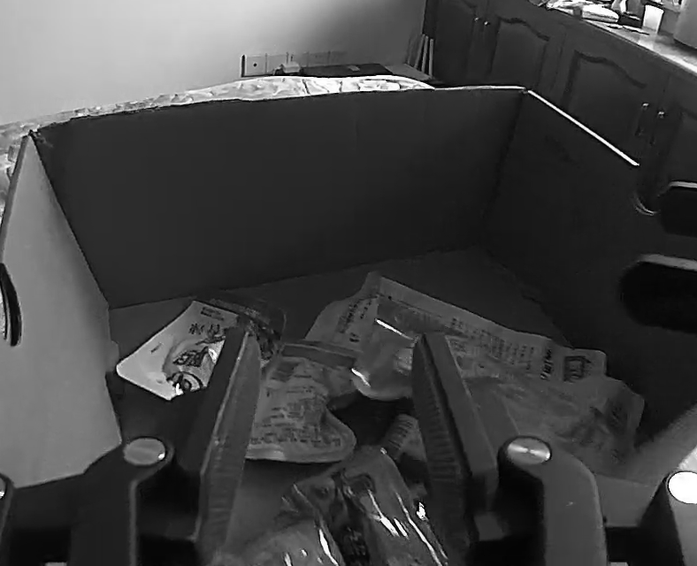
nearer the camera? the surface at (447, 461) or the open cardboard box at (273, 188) The surface at (447, 461).
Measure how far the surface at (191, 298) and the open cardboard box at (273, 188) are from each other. About 88 mm.
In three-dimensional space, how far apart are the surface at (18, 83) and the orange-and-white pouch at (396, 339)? About 1898 mm.
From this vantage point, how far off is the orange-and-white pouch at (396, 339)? About 275 mm.
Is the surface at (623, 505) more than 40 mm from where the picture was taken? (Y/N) Y.
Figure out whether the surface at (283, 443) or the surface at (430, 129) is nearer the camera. The surface at (283, 443).
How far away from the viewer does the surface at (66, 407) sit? About 184 mm.
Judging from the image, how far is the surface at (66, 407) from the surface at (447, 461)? About 157 mm.
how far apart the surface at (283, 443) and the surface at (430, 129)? About 201 mm.
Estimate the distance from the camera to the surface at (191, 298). About 328 mm.
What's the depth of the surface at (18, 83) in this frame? About 1569 mm.
